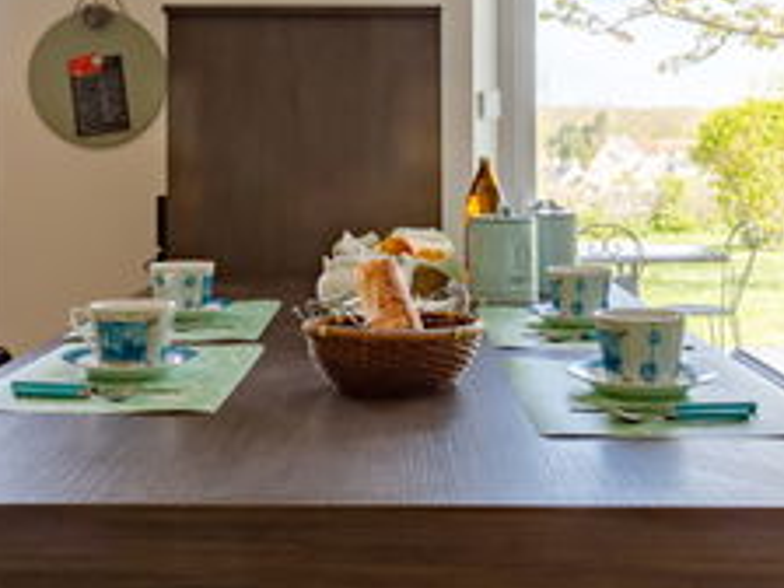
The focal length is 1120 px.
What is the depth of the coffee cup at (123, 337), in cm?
115.6
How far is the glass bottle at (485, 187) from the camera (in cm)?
217.2
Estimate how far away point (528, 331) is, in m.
1.563
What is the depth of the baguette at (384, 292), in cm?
113.6
